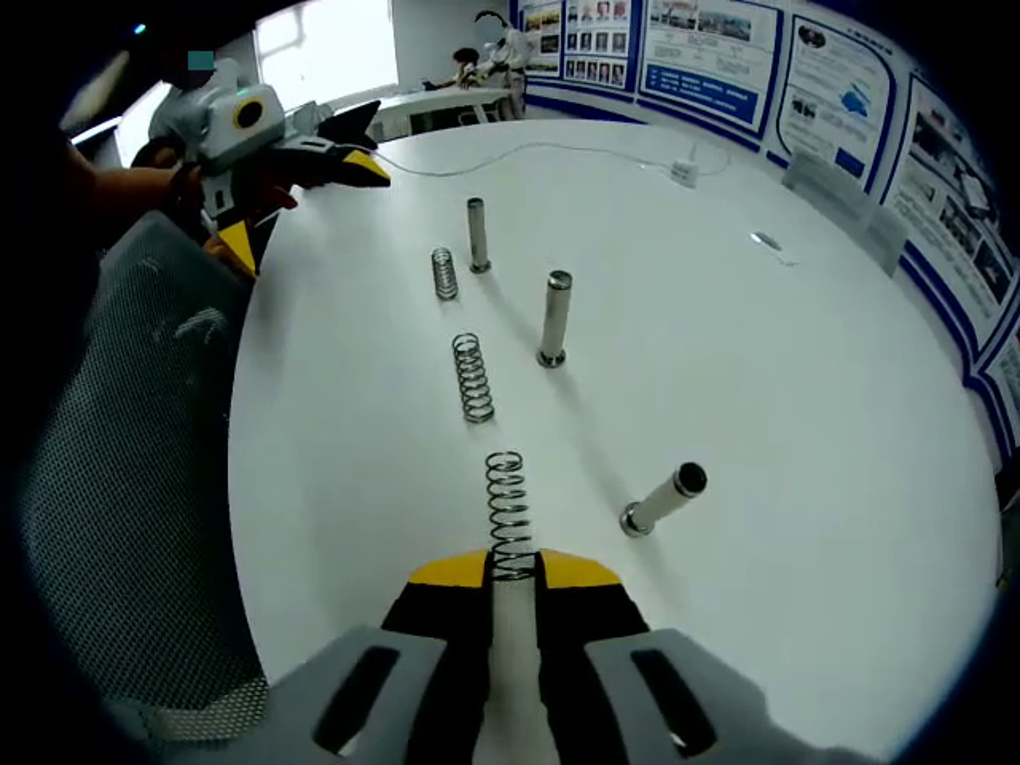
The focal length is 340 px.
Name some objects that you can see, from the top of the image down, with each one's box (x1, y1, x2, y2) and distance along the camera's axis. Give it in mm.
white desk: [230, 121, 998, 757]; 182 mm
white power adapter: [669, 142, 700, 190]; 373 mm
silver metal pin: [467, 198, 491, 274]; 240 mm
silver metal pin: [537, 271, 572, 368]; 184 mm
silver metal pin: [620, 462, 708, 537]; 130 mm

